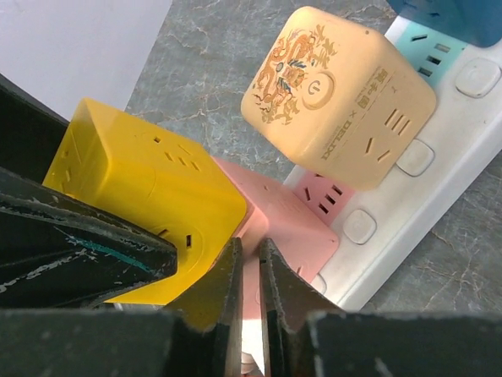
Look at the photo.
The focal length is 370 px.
In which direction, left or right, would the yellow cube near (145, 186) travel across the frame if it were taken away from the middle?
Left
If the yellow cube near (145, 186) were slid sideways to the nearer side edge of the photo, which edge would it reach, left or right?
Left
